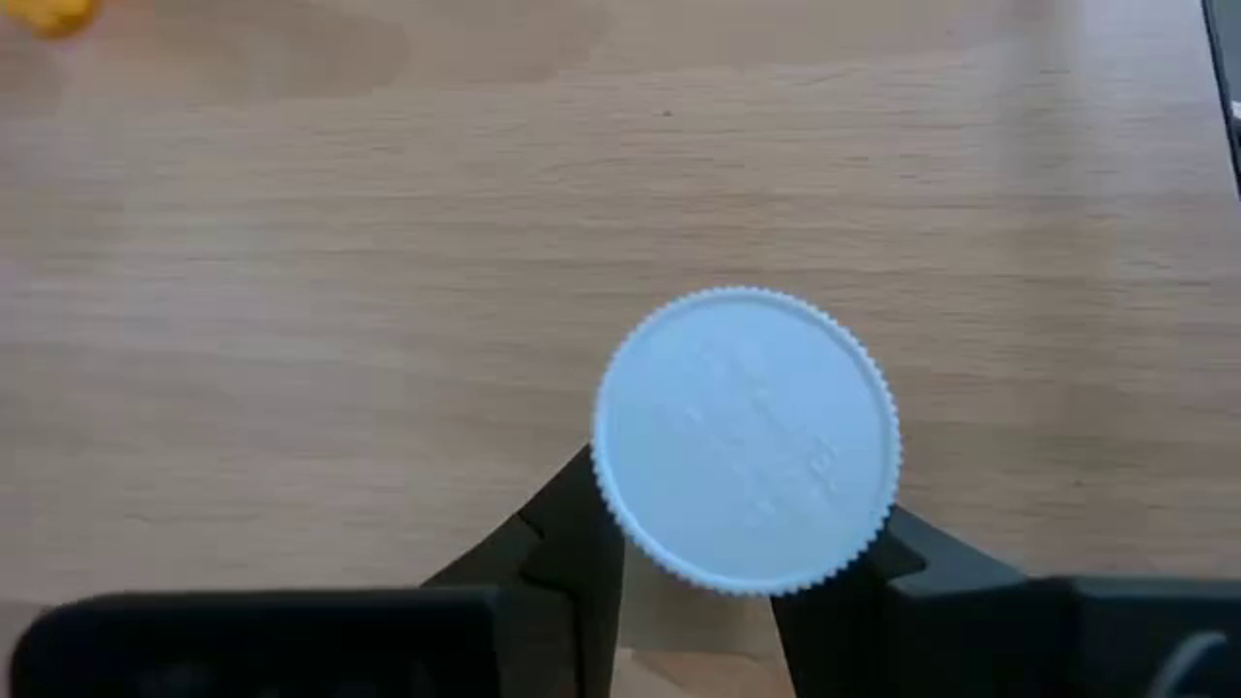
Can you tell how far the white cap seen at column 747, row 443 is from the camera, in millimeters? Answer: 54 mm
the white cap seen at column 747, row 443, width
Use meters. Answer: 0.027 m
